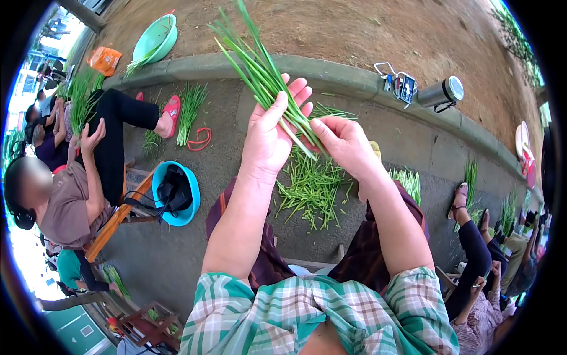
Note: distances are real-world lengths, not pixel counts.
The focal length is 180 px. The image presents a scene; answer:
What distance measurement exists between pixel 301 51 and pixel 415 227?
76.6cm

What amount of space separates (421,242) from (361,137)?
0.21 meters

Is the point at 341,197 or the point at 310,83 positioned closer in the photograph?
the point at 310,83

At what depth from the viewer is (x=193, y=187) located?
0.76 metres

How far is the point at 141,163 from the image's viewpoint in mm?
943

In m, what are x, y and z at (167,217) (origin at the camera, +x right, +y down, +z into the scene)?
(-0.610, 0.263, 0.817)

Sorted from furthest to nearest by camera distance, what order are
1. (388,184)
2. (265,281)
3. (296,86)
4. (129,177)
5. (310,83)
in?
1. (129,177)
2. (310,83)
3. (265,281)
4. (296,86)
5. (388,184)

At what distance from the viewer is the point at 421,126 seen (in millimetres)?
701

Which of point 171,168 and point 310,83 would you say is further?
point 171,168

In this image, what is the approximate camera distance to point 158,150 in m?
0.90

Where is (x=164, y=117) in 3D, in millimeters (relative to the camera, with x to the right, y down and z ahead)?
(-604, -266, 779)

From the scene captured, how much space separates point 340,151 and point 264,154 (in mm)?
107

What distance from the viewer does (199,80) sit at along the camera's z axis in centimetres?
82.4

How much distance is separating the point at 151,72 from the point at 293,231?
45.60 inches

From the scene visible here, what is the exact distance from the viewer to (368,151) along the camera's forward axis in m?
0.24

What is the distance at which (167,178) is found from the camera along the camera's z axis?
81.0cm

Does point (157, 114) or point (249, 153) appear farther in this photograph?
point (157, 114)

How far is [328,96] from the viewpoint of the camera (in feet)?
2.46

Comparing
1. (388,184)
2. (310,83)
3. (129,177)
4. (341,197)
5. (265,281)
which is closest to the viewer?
(388,184)

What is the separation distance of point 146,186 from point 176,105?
468mm

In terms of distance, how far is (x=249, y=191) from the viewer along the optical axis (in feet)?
0.87

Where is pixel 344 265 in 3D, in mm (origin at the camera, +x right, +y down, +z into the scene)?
(166, 251, 403)

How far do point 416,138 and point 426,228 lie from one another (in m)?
0.63
